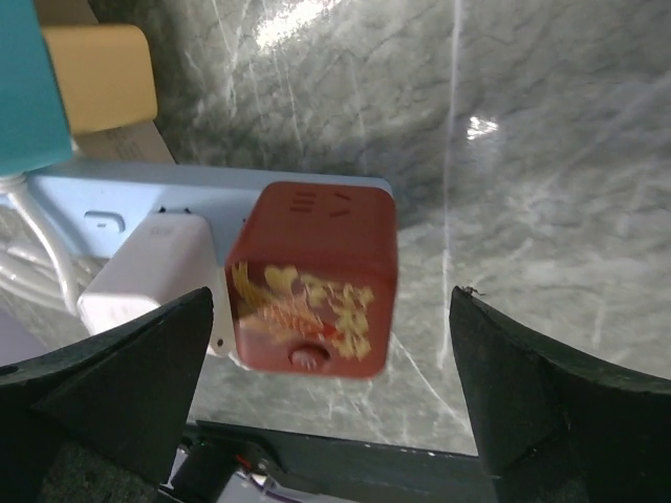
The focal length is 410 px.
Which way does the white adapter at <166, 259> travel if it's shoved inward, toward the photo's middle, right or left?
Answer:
right
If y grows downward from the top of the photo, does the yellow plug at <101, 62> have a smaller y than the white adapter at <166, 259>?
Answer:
yes
